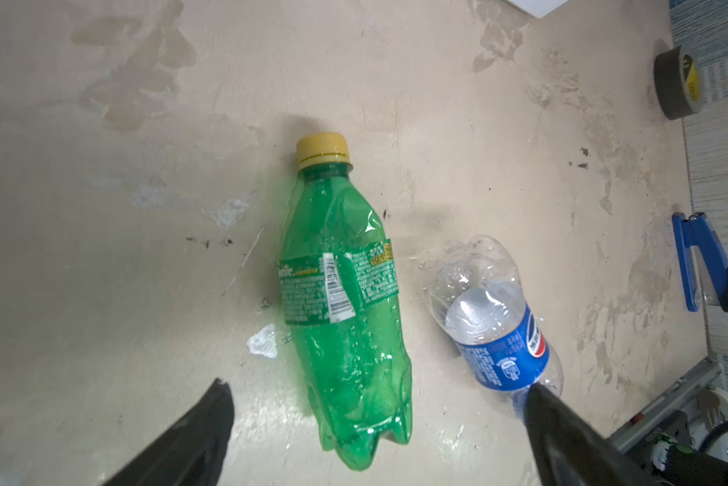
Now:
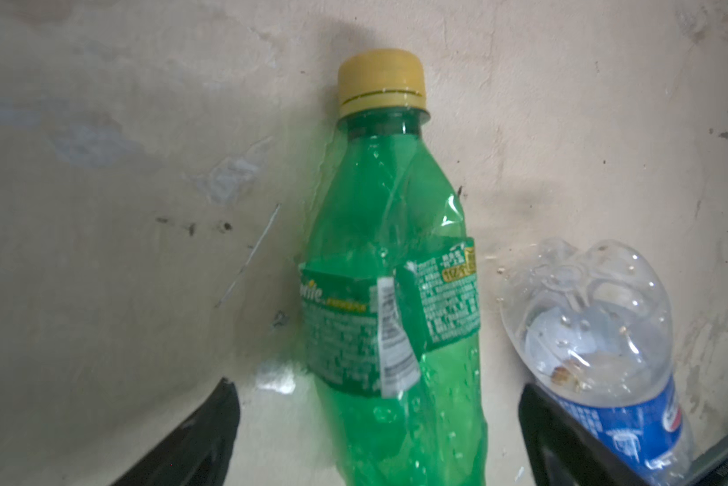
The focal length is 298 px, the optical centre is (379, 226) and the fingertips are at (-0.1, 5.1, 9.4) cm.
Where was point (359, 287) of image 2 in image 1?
[313, 259]
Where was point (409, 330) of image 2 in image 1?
[348, 292]
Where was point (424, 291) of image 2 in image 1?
[358, 272]
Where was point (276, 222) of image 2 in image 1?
[261, 238]
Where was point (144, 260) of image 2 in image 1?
[177, 264]
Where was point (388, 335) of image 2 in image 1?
[331, 286]
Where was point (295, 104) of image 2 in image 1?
[270, 165]
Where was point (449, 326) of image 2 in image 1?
[376, 291]
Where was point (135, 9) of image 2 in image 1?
[176, 119]
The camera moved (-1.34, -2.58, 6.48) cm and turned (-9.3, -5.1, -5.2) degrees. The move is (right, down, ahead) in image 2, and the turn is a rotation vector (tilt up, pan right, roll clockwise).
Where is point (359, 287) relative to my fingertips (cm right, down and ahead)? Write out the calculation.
Match in image 1: (313, 259)
Lens distortion: small
Corrected for the turn = (313, 259) rotated by (9.3, 5.1, 5.2) degrees = (340, 206)
Shift in y = 206 - 287 = -81 px
Pixels from centre = 206 - 226 = -20 px
Depth = (focal length × move down - pixels from centre × move ahead) / shift = (298 × (-2.58) - (-20) × 6.48) / (-81) = (-768.84 - (-129.6)) / (-81) = -639.24 / (-81) = 7.9 cm
Right of the camera = (x - centre x) × depth / focal length = (359 - 379) × 7.9 / 298 = -0.5 cm
Down from the camera = (y - centre y) × depth / focal length = (287 - 226) × 7.9 / 298 = 1.6 cm
From the fingertips = (right, down, depth) - fingertips = (-0.5, 1.6, 7.9) - (-0.1, 5.1, 9.4) = (-0.4, -3.5, -1.5) cm
Between the fingers? no
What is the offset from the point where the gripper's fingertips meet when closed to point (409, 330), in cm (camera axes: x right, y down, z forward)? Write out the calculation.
Match in image 1: (348, 292)
Lens distortion: small
Corrected for the turn = (348, 292) rotated by (9.3, 5.1, 5.2) degrees = (372, 241)
Shift in y = 241 - 330 = -89 px
Pixels from centre = 241 - 226 = 15 px
Depth = (focal length × move down - pixels from centre × move ahead) / shift = (298 × (-2.58) - 15 × 6.48) / (-89) = (-768.84 - 97.2) / (-89) = -866.04 / (-89) = 9.7 cm
Right of the camera ≈ 1.0 cm
Down from the camera ≈ 3.2 cm
From the fingertips = (right, down, depth) - fingertips = (1.0, 3.2, 9.7) - (-0.1, 5.1, 9.4) = (1.1, -1.9, 0.3) cm
Between the fingers? maybe
